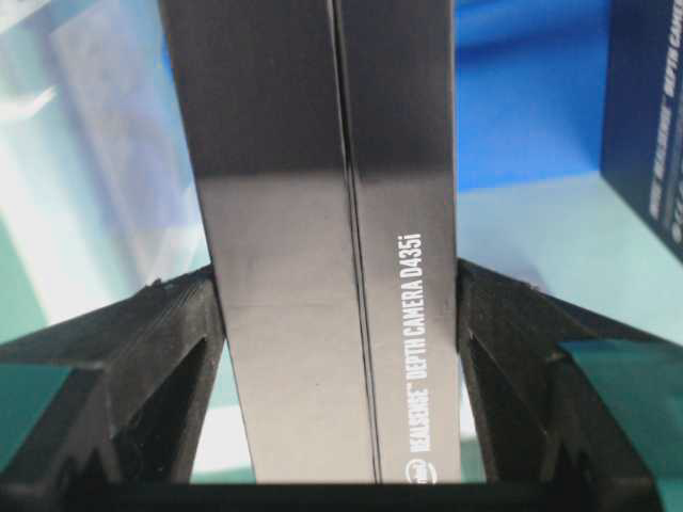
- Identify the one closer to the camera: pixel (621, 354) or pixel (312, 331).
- Pixel (621, 354).
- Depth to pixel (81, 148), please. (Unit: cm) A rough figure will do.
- 19 centimetres.
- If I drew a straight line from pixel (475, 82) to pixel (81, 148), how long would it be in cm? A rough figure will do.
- 18 centimetres.
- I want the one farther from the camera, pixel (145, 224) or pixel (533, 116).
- Pixel (533, 116).
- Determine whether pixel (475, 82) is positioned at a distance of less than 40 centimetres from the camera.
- Yes.
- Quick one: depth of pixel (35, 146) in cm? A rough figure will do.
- 17 centimetres.
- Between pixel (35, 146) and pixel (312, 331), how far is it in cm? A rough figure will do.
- 8 centimetres.
